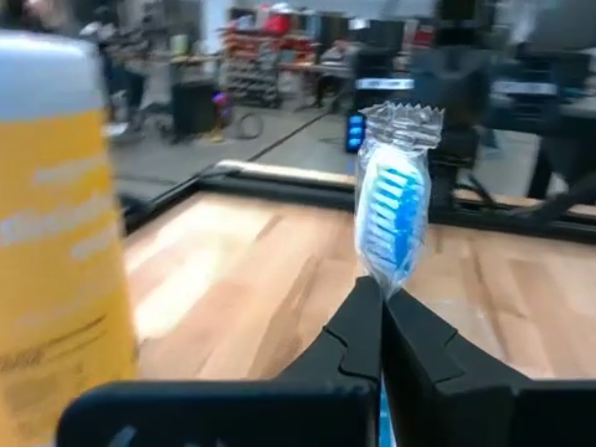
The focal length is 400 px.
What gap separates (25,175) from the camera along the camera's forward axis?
0.180 m

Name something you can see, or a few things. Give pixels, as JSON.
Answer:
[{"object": "clear wrapper", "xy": [392, 226]}]

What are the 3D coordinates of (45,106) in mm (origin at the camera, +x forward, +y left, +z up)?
(179, 105, 49)

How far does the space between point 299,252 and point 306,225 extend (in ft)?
0.275

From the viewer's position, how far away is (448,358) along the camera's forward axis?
0.062m

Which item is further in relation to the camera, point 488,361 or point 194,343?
point 194,343

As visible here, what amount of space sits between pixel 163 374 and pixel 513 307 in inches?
13.47

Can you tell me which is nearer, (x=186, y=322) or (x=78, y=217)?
(x=78, y=217)

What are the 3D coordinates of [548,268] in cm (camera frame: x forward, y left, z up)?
(47.5, -31.6, -5.7)

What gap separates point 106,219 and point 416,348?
0.613 ft

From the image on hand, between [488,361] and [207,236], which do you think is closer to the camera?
[488,361]

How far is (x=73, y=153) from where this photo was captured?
193mm

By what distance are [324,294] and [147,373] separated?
0.590 feet

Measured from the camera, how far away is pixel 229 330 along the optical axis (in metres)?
0.365

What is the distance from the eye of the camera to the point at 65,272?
0.200 meters

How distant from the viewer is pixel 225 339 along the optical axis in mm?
354

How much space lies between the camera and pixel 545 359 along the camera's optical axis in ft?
1.087

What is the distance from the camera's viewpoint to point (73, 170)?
19.4 cm
